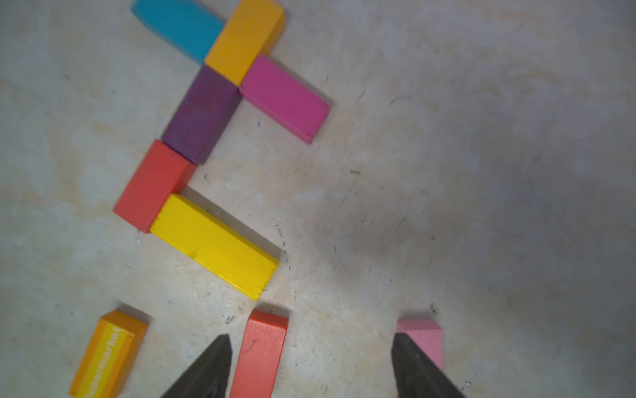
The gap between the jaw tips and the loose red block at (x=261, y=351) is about 8.9 cm.
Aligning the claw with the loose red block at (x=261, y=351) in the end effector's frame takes 3.9 cm to the left and 7.0 cm down.
